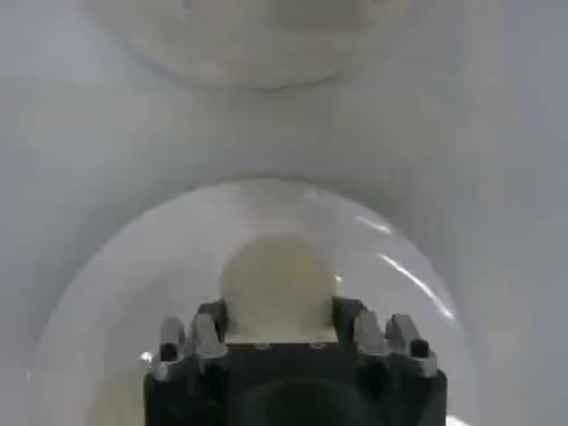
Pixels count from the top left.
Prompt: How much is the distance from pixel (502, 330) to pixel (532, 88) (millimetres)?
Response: I'd say 212 millimeters.

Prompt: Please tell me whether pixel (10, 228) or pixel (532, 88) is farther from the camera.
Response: Farther: pixel (532, 88)

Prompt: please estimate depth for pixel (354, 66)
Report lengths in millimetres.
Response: Depth: 314 millimeters.

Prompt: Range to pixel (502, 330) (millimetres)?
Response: It's about 317 millimeters away.

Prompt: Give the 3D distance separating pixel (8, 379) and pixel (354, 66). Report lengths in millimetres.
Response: 347 millimeters or so.

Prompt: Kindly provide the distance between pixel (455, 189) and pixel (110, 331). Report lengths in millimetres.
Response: Best guess: 289 millimeters.

